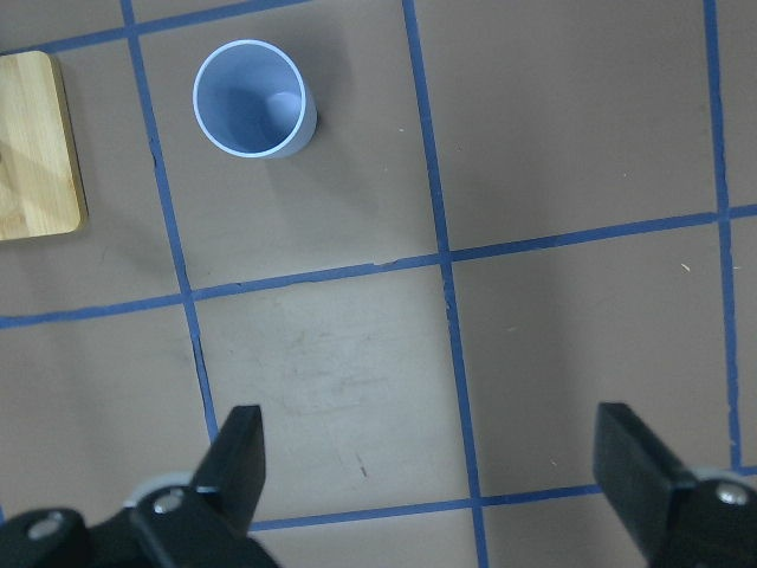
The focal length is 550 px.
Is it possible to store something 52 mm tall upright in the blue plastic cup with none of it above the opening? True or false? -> True.
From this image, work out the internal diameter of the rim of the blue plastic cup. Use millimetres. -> 73
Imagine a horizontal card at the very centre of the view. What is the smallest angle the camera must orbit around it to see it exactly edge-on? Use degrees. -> 81
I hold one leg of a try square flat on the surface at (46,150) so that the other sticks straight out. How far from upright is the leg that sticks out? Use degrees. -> 2
